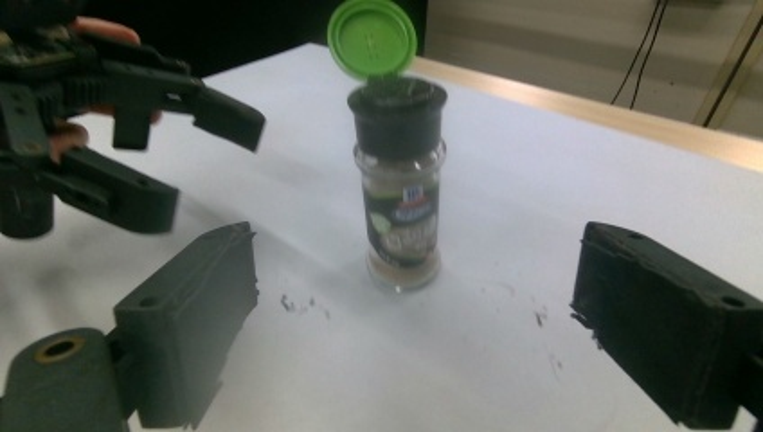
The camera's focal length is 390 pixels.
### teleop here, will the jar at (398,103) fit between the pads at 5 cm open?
yep

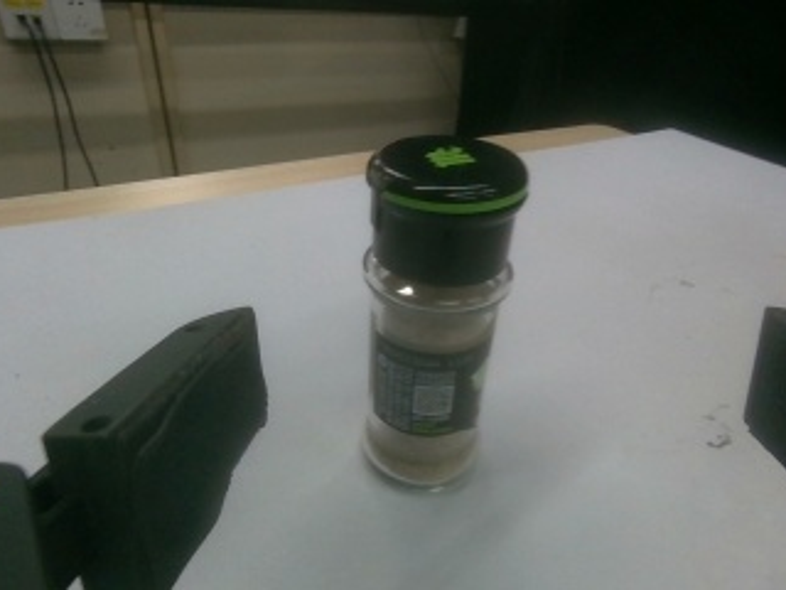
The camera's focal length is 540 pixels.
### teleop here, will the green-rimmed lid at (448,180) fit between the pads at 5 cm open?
yep

